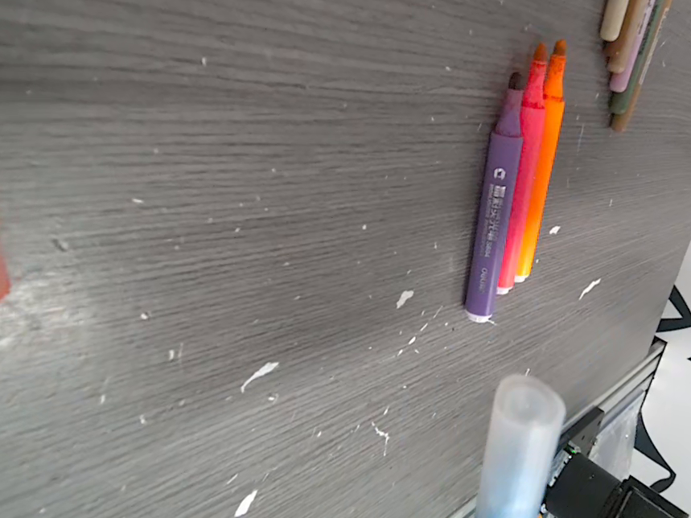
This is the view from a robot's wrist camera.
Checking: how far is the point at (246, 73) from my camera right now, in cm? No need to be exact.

16

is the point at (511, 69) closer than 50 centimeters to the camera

yes

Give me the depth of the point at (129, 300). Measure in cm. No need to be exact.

17

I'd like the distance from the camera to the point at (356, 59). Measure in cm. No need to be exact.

19

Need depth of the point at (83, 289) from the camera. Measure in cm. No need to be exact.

16

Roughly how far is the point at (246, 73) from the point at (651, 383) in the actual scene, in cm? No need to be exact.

75

